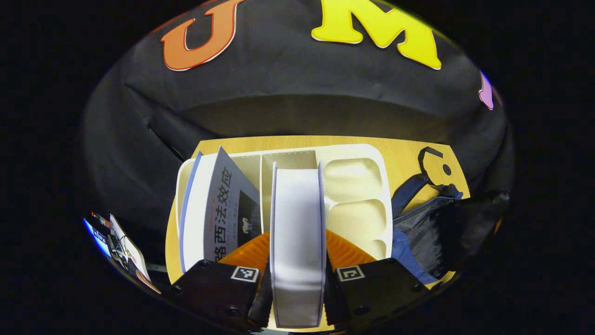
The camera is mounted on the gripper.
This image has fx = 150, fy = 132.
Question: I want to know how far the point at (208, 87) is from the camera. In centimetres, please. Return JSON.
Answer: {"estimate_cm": 29.2}

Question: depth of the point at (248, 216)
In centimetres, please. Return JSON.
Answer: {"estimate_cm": 18.9}

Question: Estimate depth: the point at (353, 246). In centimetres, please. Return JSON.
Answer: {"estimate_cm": 9.9}

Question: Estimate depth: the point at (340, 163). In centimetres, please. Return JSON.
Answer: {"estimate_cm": 20.8}

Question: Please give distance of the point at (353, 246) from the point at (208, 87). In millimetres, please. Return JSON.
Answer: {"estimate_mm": 481}

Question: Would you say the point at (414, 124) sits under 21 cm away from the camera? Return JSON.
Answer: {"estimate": false}

